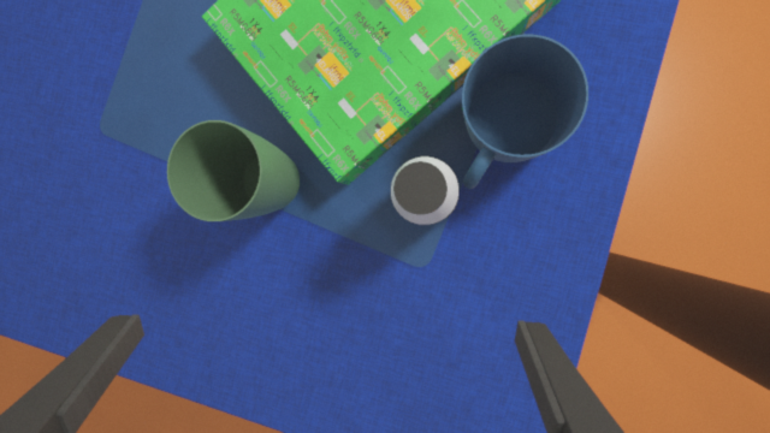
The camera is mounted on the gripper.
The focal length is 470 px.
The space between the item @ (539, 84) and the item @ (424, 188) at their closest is 0.004 m.
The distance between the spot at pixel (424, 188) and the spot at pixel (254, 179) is 0.183 m.
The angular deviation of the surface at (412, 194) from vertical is 90°.
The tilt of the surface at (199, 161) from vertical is 3°.
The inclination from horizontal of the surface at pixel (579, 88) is 88°.
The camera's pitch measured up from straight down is 9°.
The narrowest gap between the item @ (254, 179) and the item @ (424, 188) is 0.080 m.
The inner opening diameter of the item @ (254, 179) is 0.062 m.
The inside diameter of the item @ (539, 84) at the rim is 0.073 m.
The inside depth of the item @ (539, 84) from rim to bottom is 0.067 m.
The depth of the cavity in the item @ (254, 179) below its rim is 0.092 m.
